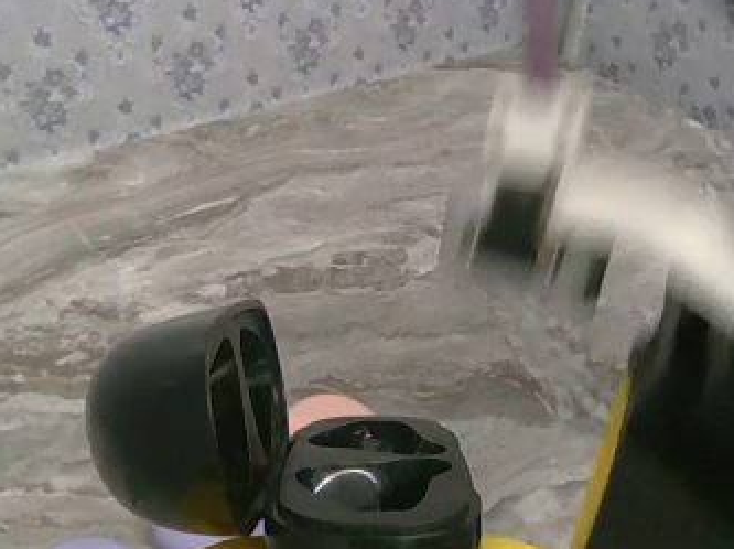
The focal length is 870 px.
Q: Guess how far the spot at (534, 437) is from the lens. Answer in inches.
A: Close to 17.4 inches.
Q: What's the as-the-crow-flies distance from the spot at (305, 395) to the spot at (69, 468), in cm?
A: The distance is about 12.1 centimetres.
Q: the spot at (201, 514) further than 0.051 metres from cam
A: Yep.
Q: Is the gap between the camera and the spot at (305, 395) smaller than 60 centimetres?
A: Yep.
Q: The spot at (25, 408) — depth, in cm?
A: Maybe 42.5 centimetres.
